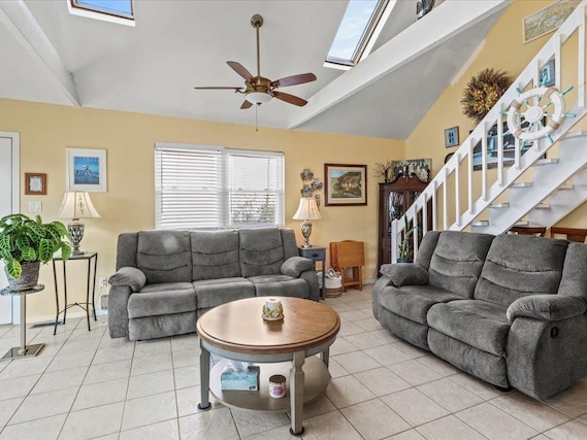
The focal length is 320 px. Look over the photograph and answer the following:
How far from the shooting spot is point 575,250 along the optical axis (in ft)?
7.63

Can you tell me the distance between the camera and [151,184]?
4061 millimetres

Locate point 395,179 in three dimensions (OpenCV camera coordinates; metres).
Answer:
(1.59, -0.63, 4.96)

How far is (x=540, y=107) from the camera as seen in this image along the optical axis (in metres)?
2.80

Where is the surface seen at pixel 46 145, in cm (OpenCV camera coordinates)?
(-284, -85, 356)

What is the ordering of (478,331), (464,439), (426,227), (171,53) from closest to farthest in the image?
1. (464,439)
2. (478,331)
3. (171,53)
4. (426,227)

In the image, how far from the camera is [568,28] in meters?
2.68

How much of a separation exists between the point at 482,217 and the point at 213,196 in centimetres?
376

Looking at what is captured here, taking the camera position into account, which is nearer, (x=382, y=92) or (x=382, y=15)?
(x=382, y=15)

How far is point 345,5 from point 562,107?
2246mm

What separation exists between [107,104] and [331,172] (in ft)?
10.7

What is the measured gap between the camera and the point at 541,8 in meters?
3.72

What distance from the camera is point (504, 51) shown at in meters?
4.08

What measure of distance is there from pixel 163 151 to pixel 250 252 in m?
1.77

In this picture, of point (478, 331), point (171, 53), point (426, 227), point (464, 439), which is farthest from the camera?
point (426, 227)

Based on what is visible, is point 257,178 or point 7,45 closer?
point 7,45

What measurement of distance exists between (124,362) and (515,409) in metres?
2.92

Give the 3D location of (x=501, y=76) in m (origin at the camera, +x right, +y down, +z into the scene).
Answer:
(2.63, -1.82, 4.05)

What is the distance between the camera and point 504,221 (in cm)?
336

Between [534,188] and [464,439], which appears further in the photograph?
[534,188]

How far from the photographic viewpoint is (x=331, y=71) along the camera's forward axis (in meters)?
4.07

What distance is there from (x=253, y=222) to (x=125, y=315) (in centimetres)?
215

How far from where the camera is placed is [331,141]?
5148 millimetres
